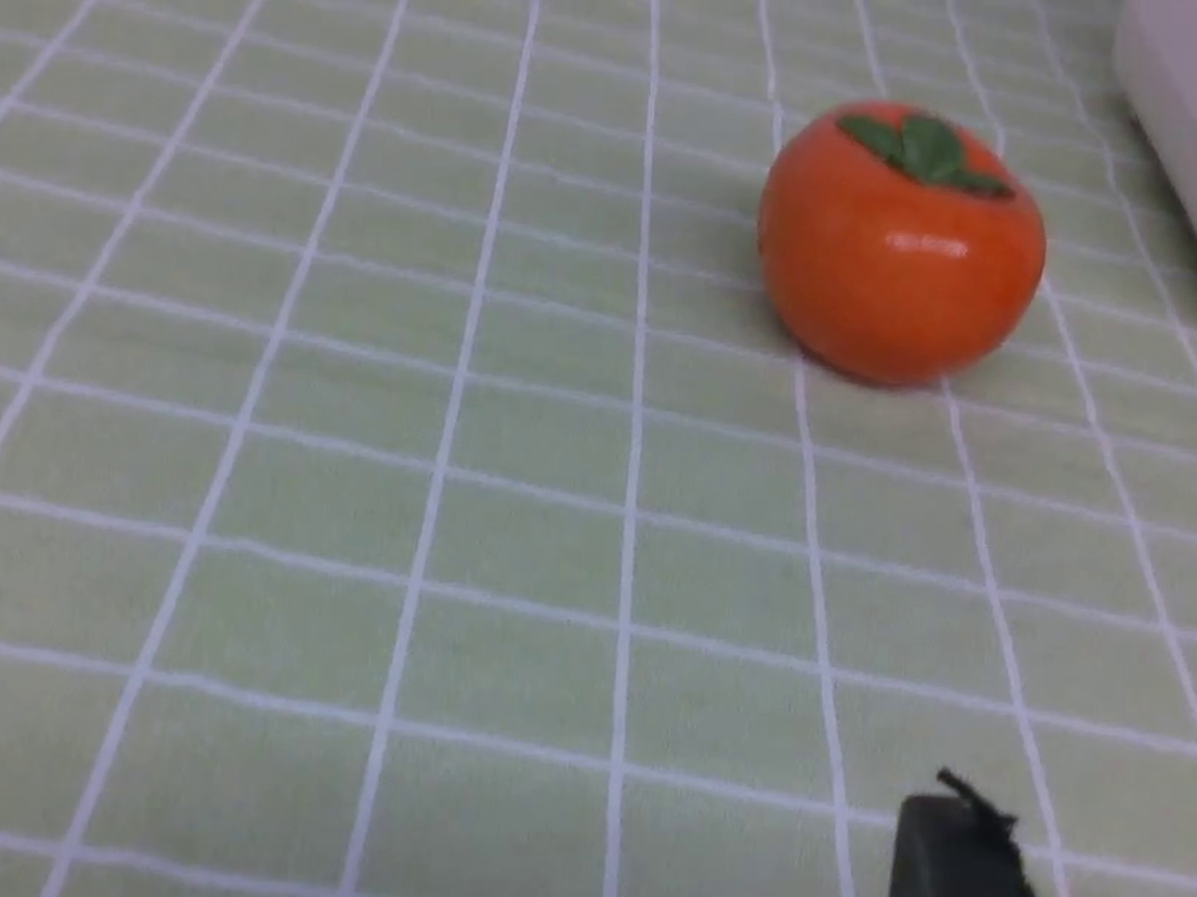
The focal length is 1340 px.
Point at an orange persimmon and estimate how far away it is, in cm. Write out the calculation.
Pixel: (899, 217)
Edge pixels: (767, 182), (1024, 311)
Span in pixels = √((1024 - 767)² + (311 - 182)²) = 288 px
Real span ≈ 7.9 cm
Distance = focal length × real span / span in pixels = 1340 × 7.9 / 288 = 36.8 cm
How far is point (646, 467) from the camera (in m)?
0.339
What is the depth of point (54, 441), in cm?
29.6
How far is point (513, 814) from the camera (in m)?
0.255
